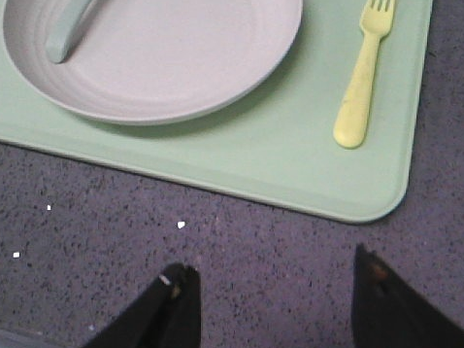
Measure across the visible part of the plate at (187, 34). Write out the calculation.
True span ~ 21.4 cm
Opposite edges: (3, 33), (296, 33)
Span in pixels = 296 - 3 = 293 px
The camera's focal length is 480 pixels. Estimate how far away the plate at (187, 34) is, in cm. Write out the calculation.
Depth = focal length * true span / span in pixels = 480 * 21.4 / 293 = 35.1 cm
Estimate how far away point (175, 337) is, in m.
0.093
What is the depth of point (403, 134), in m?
0.341
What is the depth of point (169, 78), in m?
0.366
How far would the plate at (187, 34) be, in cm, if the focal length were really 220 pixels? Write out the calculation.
Depth = focal length * true span / span in pixels = 220 * 21.4 / 293 = 16.1 cm
